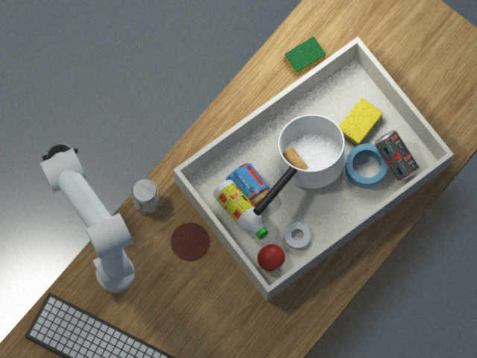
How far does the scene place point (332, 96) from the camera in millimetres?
4611

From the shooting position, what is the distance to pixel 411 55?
464.6 cm

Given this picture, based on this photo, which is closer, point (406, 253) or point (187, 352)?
point (187, 352)

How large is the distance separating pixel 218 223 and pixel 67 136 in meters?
1.05

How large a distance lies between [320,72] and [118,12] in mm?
1078

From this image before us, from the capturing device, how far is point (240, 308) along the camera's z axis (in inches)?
175.69

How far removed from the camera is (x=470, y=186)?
5.27m

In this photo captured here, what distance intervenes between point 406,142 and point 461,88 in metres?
0.21

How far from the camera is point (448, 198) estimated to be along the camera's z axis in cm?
526.1

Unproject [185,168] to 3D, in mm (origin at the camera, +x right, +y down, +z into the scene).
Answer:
(-137, -26, 4454)

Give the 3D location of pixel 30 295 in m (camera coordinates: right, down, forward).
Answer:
(-0.619, 0.348, 5.170)

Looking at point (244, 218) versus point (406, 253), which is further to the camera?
point (406, 253)

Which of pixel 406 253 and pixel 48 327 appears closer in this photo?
pixel 48 327

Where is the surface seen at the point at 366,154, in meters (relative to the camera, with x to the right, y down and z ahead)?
(0.337, -0.064, 4.570)

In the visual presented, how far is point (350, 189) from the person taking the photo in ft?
14.91

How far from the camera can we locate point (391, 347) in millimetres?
5141

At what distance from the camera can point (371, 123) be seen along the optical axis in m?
4.55

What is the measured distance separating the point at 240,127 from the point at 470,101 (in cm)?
63.4

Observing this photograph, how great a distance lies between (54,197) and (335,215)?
108.7 centimetres

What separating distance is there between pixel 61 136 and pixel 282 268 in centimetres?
110.3

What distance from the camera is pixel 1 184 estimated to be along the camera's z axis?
5.26 metres
